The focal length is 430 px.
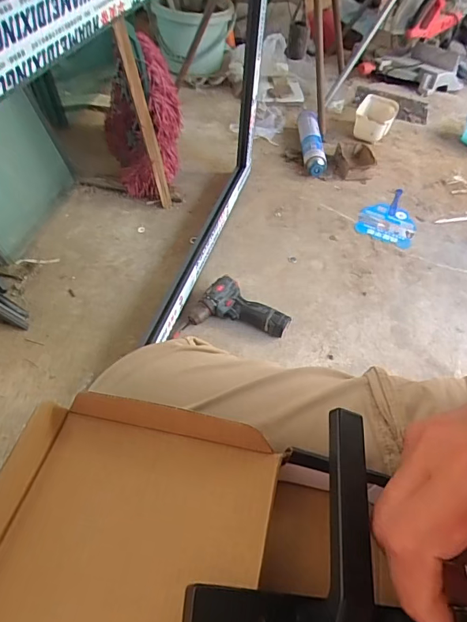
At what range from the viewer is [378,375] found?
35.6 cm

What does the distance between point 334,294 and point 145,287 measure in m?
0.48

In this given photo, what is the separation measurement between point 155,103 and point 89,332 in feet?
2.14

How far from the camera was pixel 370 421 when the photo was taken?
316 mm

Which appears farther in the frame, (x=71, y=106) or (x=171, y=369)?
(x=71, y=106)

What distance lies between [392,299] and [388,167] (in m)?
0.65

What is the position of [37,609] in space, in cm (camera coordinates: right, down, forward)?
(-9.9, 15.2, 21.7)

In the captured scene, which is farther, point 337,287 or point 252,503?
point 337,287

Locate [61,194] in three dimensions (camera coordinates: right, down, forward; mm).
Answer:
(-514, -349, 1274)

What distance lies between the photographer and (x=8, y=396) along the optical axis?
33.76 inches

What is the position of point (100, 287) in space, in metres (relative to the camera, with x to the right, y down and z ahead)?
(-0.329, -0.059, 1.055)

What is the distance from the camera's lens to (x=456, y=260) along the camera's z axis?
3.976ft

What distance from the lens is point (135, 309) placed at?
3.349ft

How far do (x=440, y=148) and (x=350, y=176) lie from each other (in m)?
0.51

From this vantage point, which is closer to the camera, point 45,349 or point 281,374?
point 281,374

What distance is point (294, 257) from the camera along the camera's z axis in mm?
1163

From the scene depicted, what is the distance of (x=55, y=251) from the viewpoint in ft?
3.70

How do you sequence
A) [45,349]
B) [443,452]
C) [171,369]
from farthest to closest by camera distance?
[45,349] → [171,369] → [443,452]

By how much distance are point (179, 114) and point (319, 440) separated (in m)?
1.15

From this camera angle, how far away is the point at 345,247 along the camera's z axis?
47.77 inches

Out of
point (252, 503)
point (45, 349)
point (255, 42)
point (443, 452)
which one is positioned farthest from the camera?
point (255, 42)

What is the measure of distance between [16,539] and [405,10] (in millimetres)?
2594

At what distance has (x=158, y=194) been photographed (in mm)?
1279
